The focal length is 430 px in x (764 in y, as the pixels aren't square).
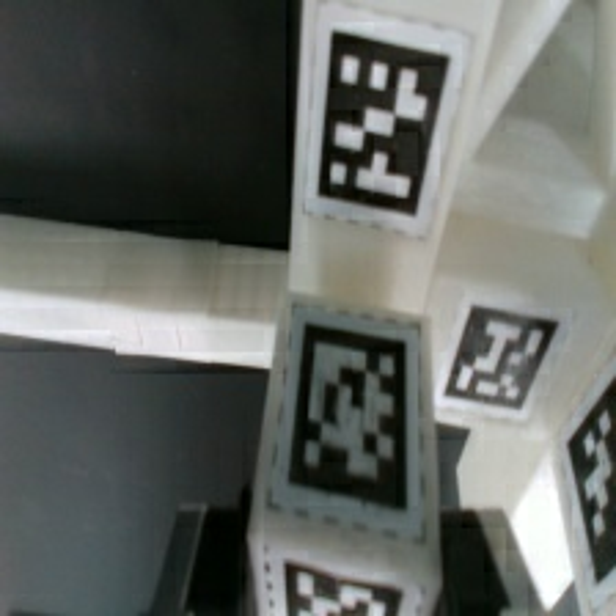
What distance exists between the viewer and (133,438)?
0.990ft

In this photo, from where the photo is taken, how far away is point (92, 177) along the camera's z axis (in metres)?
0.212

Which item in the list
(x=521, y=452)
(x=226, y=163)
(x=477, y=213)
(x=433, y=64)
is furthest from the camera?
(x=226, y=163)

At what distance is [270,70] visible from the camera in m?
0.183

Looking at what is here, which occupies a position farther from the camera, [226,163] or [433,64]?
[226,163]

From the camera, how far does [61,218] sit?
0.225 metres

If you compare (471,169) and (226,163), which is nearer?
(471,169)

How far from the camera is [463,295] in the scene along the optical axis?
3.89 inches

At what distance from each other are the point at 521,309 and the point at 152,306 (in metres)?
0.174

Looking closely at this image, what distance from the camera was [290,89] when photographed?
0.611ft

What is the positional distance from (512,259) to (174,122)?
14.9 cm

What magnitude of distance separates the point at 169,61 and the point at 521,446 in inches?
6.13

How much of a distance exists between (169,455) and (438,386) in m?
0.241

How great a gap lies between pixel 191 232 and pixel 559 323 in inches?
6.78

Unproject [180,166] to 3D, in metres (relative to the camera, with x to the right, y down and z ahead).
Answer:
(-0.062, -0.036, 0.205)

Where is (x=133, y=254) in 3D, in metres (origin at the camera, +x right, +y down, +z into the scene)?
(-0.092, -0.014, 0.224)

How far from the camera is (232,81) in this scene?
0.185 metres

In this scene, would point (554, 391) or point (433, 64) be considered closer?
point (433, 64)

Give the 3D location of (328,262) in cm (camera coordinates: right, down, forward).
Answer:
(0.4, -0.5, 9.8)

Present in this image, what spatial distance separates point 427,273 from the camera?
0.317ft

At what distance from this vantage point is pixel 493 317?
0.101 metres

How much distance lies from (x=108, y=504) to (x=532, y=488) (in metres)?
0.316

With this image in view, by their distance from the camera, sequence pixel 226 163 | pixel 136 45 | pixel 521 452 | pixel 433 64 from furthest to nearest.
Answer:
pixel 226 163
pixel 136 45
pixel 521 452
pixel 433 64
